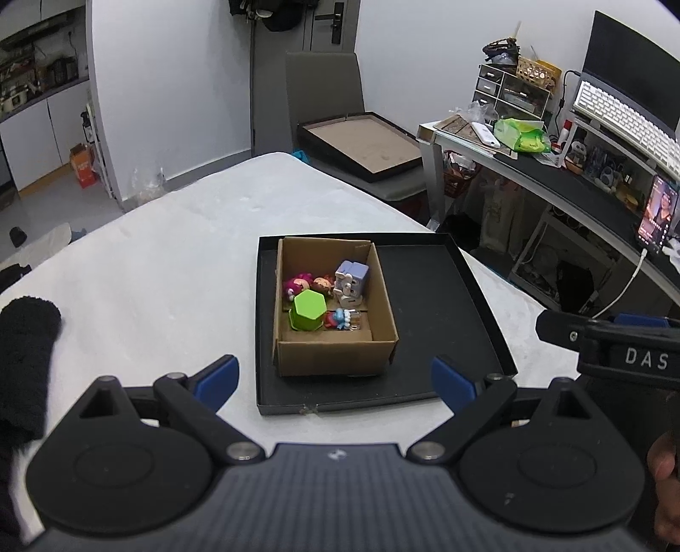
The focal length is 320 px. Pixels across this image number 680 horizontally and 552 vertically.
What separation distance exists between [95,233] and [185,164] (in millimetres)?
1105

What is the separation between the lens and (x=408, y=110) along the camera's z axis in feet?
3.453

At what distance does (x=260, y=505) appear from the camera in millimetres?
43

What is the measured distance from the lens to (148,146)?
131.7 cm

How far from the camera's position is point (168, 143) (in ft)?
4.569

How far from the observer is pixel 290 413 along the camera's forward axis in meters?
0.386

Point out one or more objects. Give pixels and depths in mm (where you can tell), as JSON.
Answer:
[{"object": "black tray", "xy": [446, 306], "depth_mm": 547}, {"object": "lavender cube toy", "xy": [352, 278], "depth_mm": 475}, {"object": "black fuzzy cloth", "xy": [26, 353]}, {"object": "pink figurine", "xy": [296, 283], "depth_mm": 488}, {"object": "white table", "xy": [162, 263], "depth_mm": 561}, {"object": "green hexagonal cup", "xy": [308, 310], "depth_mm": 444}]

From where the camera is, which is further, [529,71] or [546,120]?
[546,120]

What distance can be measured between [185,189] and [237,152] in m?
1.169

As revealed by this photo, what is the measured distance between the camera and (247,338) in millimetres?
466

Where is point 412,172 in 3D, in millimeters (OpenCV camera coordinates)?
(253, -359, 972)

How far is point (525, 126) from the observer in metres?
0.575

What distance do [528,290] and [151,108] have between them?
1806 mm

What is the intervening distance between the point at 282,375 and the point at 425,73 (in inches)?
42.59

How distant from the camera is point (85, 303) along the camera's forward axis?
471 millimetres

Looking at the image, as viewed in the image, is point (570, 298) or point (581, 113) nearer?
point (581, 113)

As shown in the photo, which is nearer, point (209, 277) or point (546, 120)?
point (209, 277)

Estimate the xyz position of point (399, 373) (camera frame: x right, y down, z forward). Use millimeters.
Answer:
(95, 135, 447)
